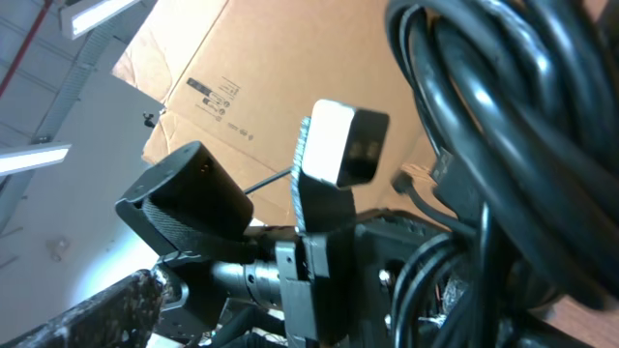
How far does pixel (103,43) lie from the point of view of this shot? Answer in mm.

3298 mm

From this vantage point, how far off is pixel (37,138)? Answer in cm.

309.5 cm

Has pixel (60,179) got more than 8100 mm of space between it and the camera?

No

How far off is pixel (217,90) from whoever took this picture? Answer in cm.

84.9 cm

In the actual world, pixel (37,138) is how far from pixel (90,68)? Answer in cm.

88.8 cm

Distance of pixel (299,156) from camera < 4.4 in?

No

